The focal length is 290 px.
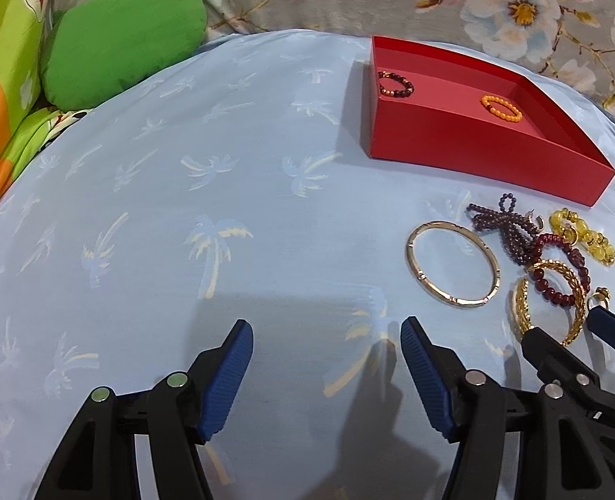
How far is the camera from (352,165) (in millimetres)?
196

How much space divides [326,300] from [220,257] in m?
0.063

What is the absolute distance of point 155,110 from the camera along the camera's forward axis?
0.270m

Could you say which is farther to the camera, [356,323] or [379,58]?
[379,58]

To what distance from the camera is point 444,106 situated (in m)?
0.263

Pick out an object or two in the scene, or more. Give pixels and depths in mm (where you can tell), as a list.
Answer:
- green cushion (124, 37)
- light blue palm-print cloth (184, 223): 170 mm

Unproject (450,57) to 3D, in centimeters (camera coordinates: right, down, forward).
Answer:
(19.2, -26.5, 29.0)

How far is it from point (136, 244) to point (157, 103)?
22.4 centimetres

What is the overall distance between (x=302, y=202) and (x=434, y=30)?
523 millimetres

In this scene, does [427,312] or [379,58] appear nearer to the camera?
[427,312]

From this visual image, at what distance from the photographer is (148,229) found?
6.63 inches

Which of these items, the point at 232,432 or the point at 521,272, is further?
the point at 521,272

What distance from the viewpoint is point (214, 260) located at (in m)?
0.154

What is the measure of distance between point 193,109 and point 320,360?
0.272 meters

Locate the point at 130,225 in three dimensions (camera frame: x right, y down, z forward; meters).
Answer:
(-0.124, -0.017, 0.171)

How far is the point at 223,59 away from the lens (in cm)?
34.6

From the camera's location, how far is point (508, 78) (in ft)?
0.926

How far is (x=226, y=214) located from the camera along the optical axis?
0.568 ft
